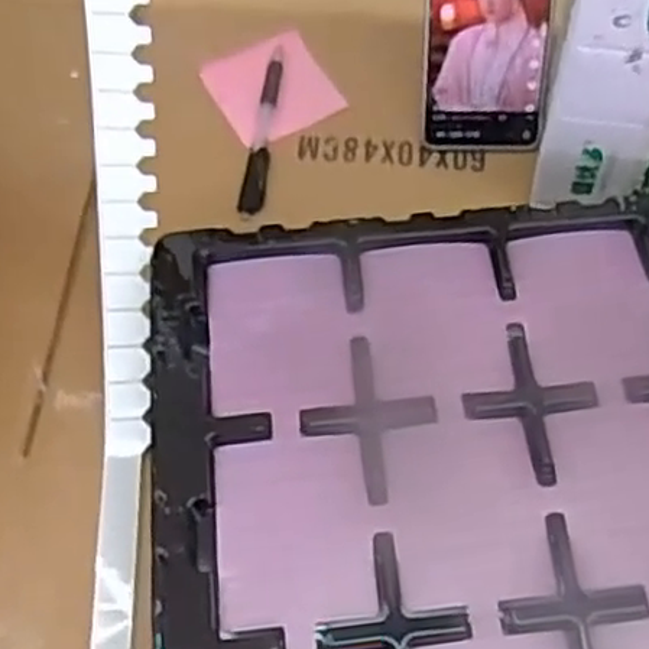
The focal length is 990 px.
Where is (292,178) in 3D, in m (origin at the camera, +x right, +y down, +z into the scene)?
(-0.020, -0.094, 0.641)

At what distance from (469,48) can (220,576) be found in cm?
35.0

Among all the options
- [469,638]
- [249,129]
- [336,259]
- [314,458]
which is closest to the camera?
[469,638]

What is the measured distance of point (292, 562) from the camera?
1.511ft

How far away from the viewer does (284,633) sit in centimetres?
44.3

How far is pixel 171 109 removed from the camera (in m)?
0.65

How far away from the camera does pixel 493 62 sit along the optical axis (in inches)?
24.11

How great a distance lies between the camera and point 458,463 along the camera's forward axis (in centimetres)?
48.1

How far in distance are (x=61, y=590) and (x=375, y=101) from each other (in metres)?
0.36

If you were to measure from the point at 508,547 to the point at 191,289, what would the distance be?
211 millimetres

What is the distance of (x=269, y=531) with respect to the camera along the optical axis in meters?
0.47

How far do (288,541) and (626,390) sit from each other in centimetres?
18.5

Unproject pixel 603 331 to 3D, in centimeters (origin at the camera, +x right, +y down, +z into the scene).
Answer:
(14.6, 0.4, 51.1)

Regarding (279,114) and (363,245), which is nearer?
(363,245)

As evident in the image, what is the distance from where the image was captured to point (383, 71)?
67.6 centimetres

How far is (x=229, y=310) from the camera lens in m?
0.53

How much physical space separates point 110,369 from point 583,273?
264mm

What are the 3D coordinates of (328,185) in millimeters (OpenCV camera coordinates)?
(3, -89, 640)

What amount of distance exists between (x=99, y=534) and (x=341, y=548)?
0.14 metres

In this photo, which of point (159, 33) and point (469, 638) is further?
point (159, 33)

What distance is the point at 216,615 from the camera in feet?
1.48

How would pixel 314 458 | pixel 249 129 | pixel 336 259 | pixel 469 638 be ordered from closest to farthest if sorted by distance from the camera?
pixel 469 638, pixel 314 458, pixel 336 259, pixel 249 129

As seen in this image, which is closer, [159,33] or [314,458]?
[314,458]
